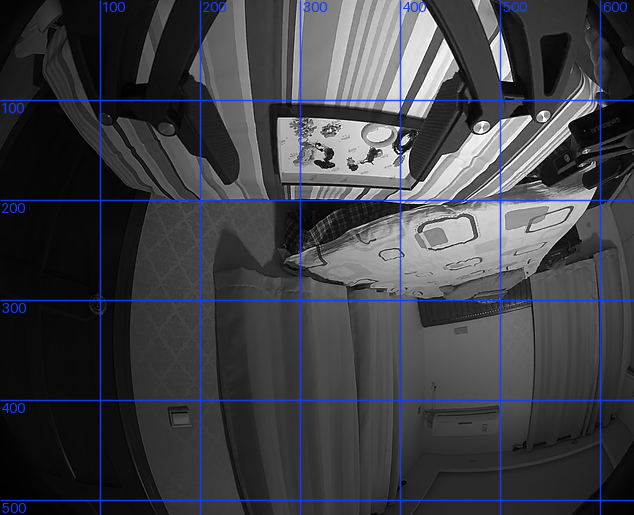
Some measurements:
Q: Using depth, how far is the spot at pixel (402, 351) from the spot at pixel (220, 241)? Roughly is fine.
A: 211 cm or so.
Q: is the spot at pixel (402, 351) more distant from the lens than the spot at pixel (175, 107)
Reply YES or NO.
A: YES
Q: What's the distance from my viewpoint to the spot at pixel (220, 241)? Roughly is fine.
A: Maybe 101 cm.
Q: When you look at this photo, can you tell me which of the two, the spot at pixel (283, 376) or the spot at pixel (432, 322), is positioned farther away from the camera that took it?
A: The spot at pixel (432, 322) is the more distant one.
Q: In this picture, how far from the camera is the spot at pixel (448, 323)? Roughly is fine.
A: The depth is 254 cm.
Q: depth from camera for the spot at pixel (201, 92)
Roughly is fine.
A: Estimated at 7 cm.
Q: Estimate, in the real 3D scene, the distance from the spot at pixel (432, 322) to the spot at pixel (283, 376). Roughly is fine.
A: The distance is about 224 cm.
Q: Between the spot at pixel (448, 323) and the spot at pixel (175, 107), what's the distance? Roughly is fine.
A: 307 cm or so.
